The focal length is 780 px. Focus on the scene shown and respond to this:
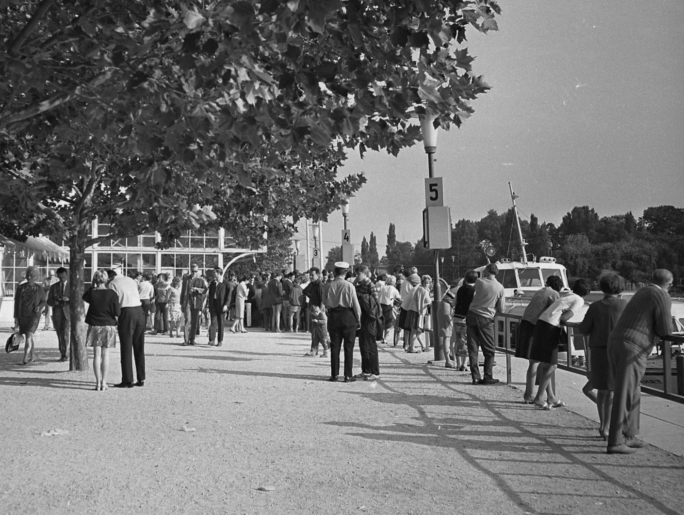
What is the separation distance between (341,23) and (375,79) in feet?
1.96

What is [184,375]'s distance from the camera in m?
13.2

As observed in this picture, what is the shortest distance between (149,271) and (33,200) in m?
32.2

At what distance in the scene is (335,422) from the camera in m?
8.57

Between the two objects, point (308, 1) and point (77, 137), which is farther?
point (77, 137)

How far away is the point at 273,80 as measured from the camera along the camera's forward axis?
502 centimetres

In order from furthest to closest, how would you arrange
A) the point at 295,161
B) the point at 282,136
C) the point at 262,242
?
the point at 262,242 → the point at 295,161 → the point at 282,136

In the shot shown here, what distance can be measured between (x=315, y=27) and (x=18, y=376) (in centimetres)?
1107

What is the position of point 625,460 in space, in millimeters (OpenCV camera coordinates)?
(2426, 1740, 6611)

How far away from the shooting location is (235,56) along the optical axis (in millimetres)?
4730

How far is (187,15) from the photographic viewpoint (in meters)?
4.33

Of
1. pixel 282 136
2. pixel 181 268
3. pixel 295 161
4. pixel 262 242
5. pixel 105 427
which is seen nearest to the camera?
pixel 282 136

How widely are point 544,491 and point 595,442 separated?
6.60 feet

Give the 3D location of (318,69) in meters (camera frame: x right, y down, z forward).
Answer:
(-0.15, -1.23, 5.06)

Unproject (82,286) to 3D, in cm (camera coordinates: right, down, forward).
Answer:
(-480, 54, 1447)

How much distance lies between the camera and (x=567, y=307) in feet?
29.3

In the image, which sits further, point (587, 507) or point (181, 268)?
point (181, 268)

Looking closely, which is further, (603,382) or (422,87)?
(603,382)

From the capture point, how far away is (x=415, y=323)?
675 inches

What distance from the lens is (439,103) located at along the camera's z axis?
5.73 metres

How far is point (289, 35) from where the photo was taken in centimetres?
493

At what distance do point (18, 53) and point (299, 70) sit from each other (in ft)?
7.89

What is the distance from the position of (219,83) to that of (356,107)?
0.96 metres
